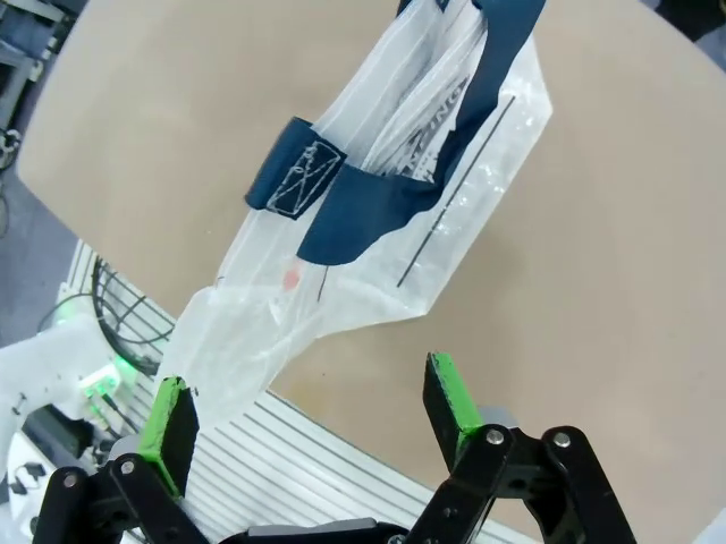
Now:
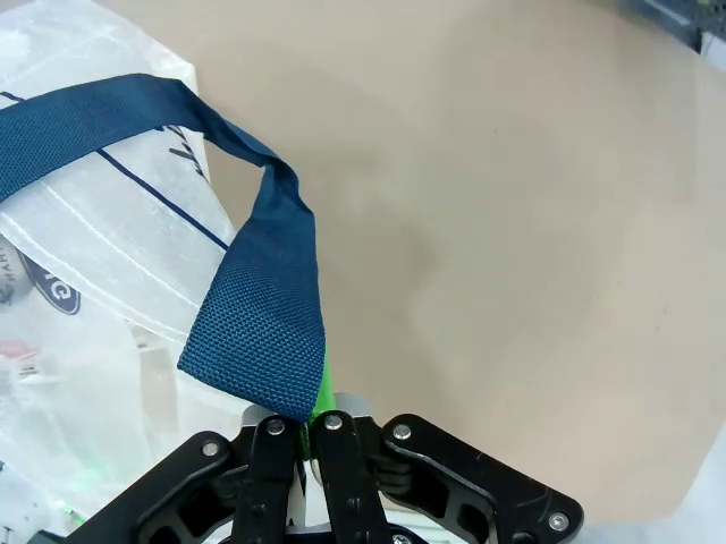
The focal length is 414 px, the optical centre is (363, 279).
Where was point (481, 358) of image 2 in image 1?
[542, 352]
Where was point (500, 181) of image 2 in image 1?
[603, 199]
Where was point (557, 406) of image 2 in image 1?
[593, 420]
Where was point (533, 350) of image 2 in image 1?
[589, 360]
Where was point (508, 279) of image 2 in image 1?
[587, 287]
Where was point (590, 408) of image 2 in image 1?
[620, 432]
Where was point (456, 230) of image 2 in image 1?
[555, 229]
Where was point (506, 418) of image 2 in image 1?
[546, 416]
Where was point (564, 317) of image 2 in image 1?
[624, 338]
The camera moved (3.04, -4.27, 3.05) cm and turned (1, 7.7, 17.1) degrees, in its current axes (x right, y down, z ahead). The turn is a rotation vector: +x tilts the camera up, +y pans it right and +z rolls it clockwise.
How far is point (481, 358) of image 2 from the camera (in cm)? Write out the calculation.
In image 1: (542, 352)
Lens distortion: too large to triangulate
Depth by eye: about 37.0 cm
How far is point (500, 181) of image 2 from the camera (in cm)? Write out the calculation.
In image 1: (603, 199)
Lens distortion: too large to triangulate
Depth by eye: about 34.5 cm
